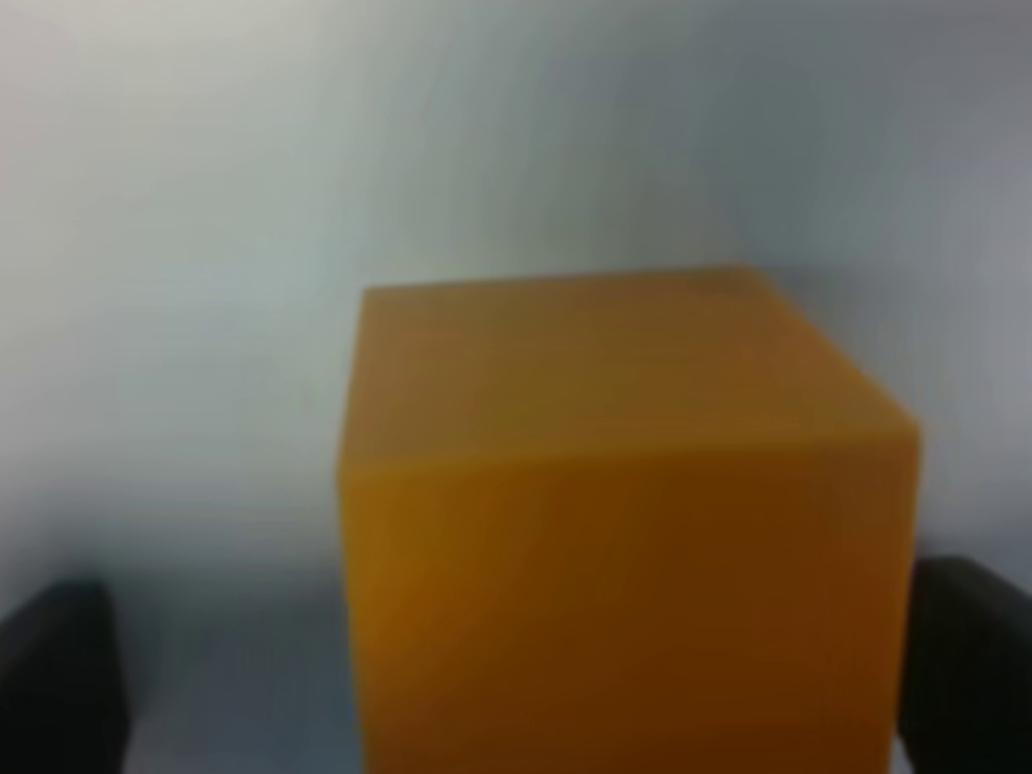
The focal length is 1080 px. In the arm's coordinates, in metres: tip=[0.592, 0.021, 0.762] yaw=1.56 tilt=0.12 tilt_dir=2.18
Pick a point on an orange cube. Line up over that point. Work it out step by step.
Orange cube: at (623, 525)
Going straight down, the gripper lands at: (488, 618)
Offset right in the picture ≈ 0.007 m
Offset up in the picture ≈ 0.025 m
Picture right, in the arm's axes = (cos(yaw), sin(yaw)) = (cos(1.56), sin(1.56)) = (0.011, 1.000)
Picture up, in the arm's axes = (-sin(yaw), cos(yaw)) = (-1.000, 0.011)
Move = offset right × picture right + offset up × picture up = 0.007 × (0.011, 1.000) + 0.025 × (-1.000, 0.011) = (-0.025, 0.007) m
Target = tip + move = (0.592, 0.021) + (-0.025, 0.007) = (0.567, 0.028) m
Length of the move = √((-0.025)² + 0.007²) = 0.026 m
Lined up before moving (within 0.02 m)? 0.026 ≥ 0.02, so no
